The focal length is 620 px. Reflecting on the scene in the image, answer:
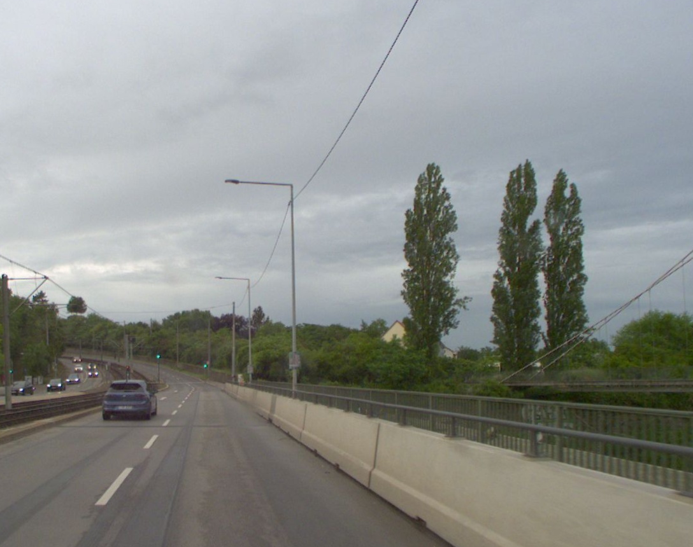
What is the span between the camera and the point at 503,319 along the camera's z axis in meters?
81.0

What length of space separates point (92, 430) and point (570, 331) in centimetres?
7188

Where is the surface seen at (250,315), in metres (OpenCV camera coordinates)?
(-9.18, 3.82, 58.54)

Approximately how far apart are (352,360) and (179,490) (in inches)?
2533

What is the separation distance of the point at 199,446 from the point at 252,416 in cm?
1071

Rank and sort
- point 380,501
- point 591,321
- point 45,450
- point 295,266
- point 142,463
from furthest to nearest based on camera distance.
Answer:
point 591,321, point 295,266, point 45,450, point 142,463, point 380,501

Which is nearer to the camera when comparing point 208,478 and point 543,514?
point 543,514

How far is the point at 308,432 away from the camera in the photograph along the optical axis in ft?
44.6

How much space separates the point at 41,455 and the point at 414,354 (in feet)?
196

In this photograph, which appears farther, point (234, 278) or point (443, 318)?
point (443, 318)

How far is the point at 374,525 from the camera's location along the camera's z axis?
6330 mm

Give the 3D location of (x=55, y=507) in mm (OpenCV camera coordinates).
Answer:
(-3366, 2683, 6429)

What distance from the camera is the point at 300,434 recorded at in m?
14.2

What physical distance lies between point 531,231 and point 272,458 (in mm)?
73756

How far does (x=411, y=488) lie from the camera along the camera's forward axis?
689 centimetres

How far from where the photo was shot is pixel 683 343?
298ft

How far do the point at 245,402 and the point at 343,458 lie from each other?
912 inches

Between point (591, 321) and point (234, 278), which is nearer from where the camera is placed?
point (234, 278)

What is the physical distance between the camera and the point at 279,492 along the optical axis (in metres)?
7.83

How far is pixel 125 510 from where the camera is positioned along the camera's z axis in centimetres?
656

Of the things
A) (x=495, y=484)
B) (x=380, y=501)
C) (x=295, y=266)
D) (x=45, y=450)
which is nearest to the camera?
(x=495, y=484)

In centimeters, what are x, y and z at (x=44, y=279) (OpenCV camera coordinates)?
(-1377, 6, 2641)

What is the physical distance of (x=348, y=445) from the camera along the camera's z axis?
9.88 metres
